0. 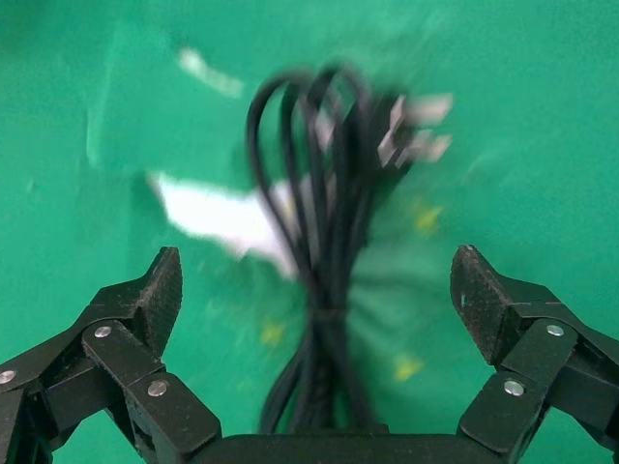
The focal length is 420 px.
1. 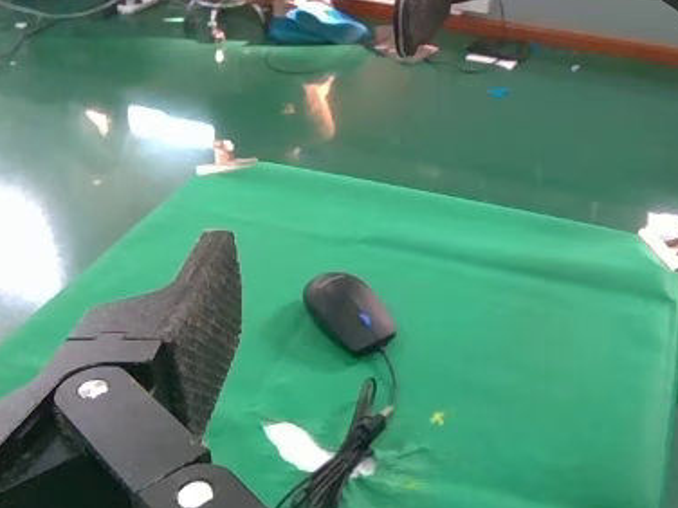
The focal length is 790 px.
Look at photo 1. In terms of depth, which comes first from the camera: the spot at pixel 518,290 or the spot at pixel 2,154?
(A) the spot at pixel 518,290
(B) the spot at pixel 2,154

(A) the spot at pixel 518,290

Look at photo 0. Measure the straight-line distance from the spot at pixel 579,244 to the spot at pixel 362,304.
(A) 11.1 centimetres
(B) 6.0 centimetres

(A) 11.1 centimetres

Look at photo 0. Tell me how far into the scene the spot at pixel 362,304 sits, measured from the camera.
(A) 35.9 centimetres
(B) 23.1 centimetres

(B) 23.1 centimetres

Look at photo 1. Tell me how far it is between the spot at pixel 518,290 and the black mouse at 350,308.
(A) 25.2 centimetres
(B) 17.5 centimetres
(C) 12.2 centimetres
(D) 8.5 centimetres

(B) 17.5 centimetres

